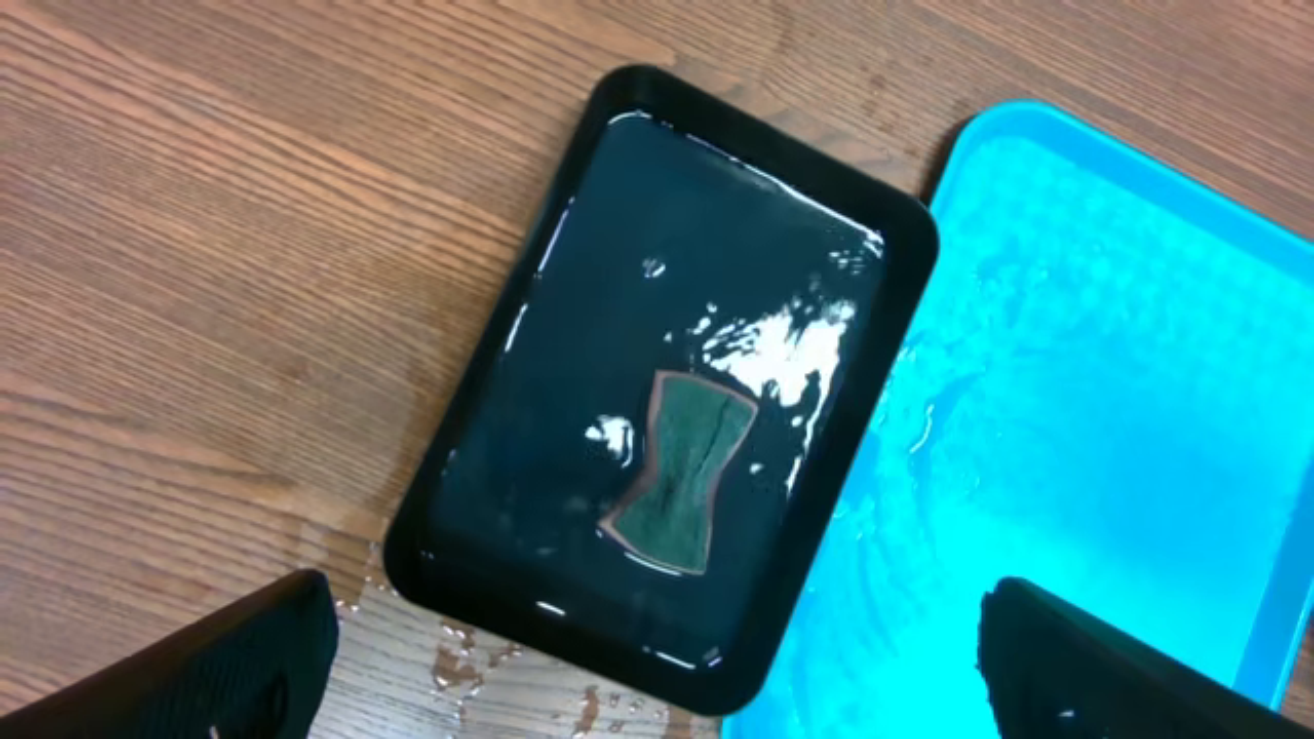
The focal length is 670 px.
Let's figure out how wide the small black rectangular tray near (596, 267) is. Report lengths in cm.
approx. 19.3 cm
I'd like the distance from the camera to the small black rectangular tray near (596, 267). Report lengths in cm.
approx. 34.5 cm
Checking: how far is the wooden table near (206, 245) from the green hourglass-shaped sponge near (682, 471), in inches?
approx. 10.1 in
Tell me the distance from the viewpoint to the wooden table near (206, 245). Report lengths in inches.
approx. 12.7 in
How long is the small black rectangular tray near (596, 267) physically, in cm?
approx. 28.2 cm
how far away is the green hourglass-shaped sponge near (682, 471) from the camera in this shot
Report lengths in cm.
approx. 32.6 cm
